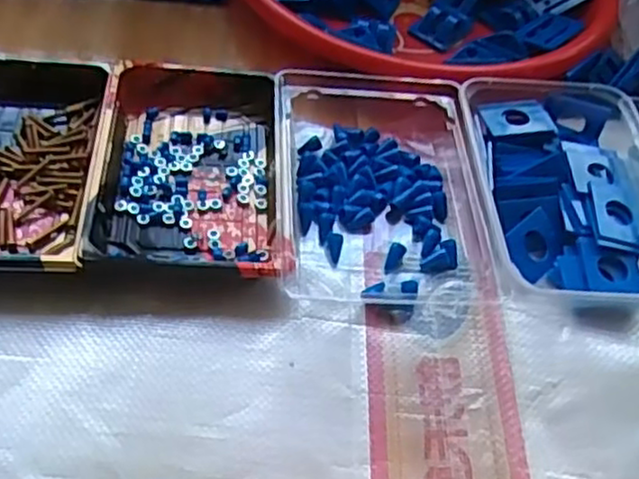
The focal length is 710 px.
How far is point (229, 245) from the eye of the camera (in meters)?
0.398

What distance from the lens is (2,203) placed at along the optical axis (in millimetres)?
398

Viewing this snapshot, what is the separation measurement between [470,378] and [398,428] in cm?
4.8

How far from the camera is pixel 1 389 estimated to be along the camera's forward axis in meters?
0.332

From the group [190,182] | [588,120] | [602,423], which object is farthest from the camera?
[588,120]

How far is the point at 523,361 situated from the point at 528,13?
0.302 metres

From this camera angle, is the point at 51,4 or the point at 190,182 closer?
the point at 190,182

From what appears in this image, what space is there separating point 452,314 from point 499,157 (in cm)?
10.9

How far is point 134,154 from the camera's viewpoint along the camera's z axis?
42.8 centimetres

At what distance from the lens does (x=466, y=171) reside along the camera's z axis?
423 mm

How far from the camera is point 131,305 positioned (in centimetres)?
36.4

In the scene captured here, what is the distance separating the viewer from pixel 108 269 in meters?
0.362

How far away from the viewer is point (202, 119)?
46.1 centimetres

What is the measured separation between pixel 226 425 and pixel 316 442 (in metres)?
0.043

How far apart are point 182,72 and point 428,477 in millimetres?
294

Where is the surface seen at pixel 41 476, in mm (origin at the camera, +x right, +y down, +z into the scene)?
(-121, 104, 306)

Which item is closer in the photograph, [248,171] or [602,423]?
[602,423]

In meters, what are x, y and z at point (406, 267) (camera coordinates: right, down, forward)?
(0.049, 0.016, 0.406)

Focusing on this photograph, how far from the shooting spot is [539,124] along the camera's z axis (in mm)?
454

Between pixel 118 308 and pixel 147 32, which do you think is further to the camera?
pixel 147 32

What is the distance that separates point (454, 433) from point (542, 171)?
179 millimetres

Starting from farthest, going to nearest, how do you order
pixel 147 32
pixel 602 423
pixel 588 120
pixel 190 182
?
pixel 147 32, pixel 588 120, pixel 190 182, pixel 602 423

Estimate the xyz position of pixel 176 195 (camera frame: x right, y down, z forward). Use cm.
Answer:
(-8.4, -2.6, 41.4)
